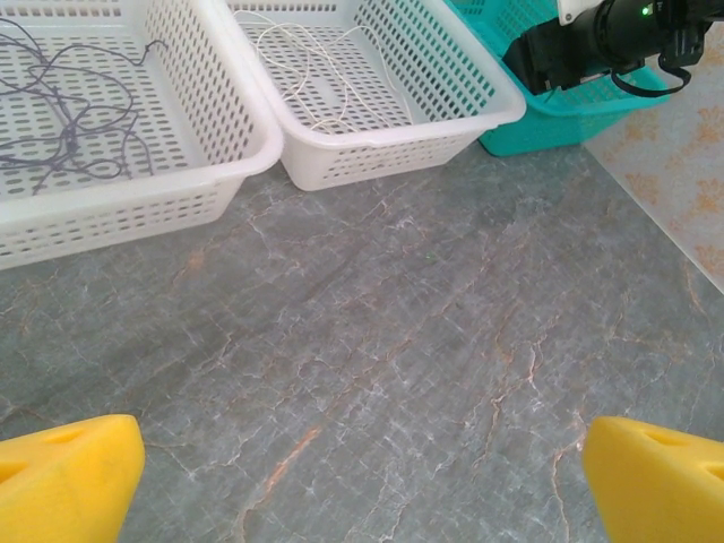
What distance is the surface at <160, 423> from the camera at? 295 millimetres.
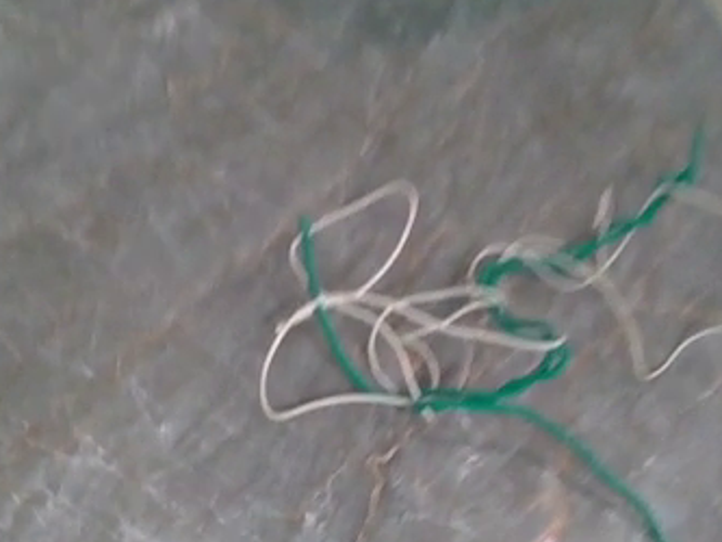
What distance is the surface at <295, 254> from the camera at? 329 millimetres.
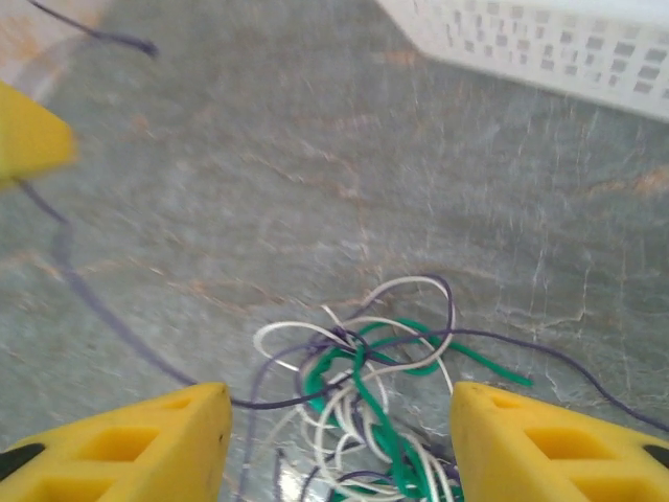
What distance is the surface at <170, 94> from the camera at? 357 millimetres.
